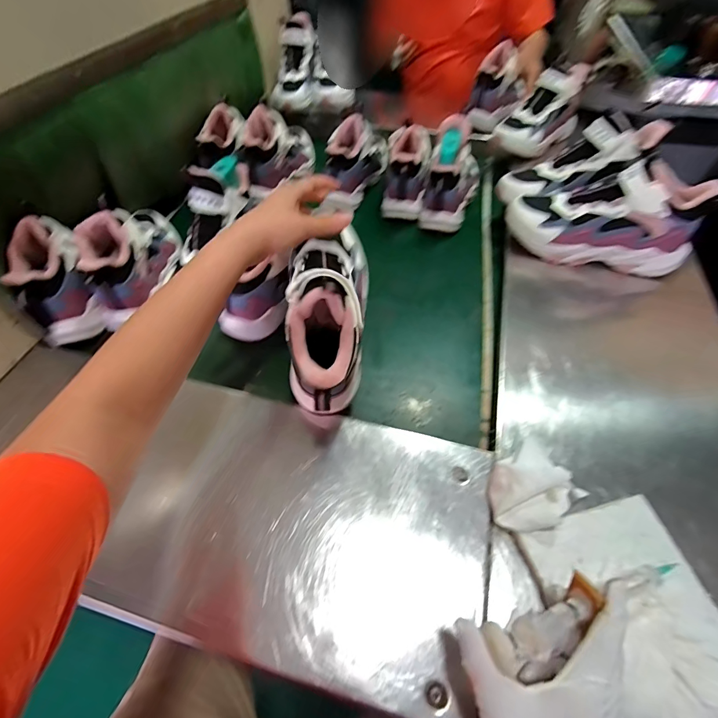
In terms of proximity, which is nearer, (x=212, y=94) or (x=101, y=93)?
(x=101, y=93)

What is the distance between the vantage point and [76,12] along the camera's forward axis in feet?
1.963

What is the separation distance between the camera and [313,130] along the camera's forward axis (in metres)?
0.972

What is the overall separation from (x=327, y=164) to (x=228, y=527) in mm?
615

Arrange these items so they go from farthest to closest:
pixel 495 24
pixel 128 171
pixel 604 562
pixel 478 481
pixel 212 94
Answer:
1. pixel 495 24
2. pixel 212 94
3. pixel 128 171
4. pixel 478 481
5. pixel 604 562

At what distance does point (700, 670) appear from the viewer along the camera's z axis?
279 millimetres

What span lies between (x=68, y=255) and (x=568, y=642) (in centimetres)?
68.1

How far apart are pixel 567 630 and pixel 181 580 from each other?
400mm

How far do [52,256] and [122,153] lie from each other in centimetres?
20.8

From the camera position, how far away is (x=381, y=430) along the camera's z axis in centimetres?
43.0

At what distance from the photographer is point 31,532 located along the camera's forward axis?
0.196 meters

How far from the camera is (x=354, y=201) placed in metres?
0.756

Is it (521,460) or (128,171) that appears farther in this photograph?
(128,171)

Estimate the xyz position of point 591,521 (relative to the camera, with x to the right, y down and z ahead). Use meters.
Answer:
(0.220, 0.153, 0.348)

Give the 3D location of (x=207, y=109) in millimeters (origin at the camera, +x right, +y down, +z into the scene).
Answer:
(-294, -483, 717)

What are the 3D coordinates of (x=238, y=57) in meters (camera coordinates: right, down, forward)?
(-0.257, -0.644, 0.790)

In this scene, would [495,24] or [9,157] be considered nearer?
[9,157]

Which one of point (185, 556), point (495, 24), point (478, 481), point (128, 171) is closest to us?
point (478, 481)

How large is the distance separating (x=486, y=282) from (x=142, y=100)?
24.25 inches

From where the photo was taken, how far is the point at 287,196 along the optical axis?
0.400m

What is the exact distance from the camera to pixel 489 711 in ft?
0.789

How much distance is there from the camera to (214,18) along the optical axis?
27.71 inches

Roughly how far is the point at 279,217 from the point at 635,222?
0.495 metres
